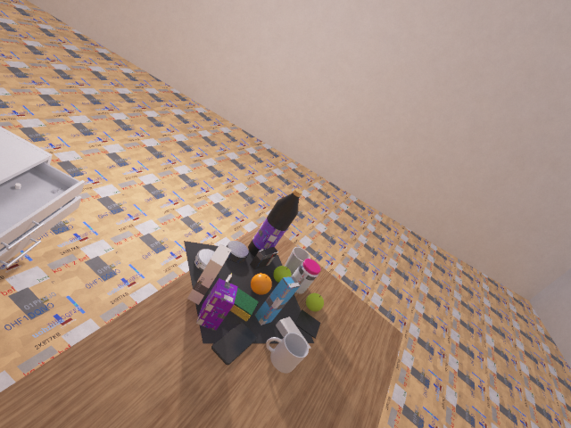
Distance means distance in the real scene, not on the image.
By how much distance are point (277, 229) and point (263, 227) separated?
0.059 meters

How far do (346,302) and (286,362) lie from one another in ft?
1.670

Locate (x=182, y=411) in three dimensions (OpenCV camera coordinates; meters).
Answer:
(-0.238, 0.456, 0.875)

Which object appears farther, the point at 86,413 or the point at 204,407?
the point at 204,407

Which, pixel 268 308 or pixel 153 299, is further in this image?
pixel 268 308

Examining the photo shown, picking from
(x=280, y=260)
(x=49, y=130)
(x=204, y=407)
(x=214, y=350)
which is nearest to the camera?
(x=204, y=407)

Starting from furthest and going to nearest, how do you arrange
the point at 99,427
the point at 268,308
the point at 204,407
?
the point at 268,308
the point at 204,407
the point at 99,427

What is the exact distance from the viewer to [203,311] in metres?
1.050

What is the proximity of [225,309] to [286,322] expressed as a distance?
0.858ft

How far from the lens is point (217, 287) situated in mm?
1045

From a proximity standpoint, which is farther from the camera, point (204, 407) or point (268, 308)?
point (268, 308)

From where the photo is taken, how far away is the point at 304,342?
1.124m

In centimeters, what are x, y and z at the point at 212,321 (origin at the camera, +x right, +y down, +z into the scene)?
(-20.5, 30.3, 106.8)

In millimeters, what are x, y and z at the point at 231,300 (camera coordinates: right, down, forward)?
(-148, 235, 1037)

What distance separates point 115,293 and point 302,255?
0.944 m

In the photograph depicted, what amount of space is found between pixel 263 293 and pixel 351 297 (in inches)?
18.02

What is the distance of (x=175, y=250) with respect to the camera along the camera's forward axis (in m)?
2.202

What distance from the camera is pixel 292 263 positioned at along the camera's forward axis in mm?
1434

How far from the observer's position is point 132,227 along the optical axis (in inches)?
85.14

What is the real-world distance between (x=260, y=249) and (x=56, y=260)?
3.367ft

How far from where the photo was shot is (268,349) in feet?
3.646

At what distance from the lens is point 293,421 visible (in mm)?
1002

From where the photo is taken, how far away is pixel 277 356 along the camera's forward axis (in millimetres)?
1092
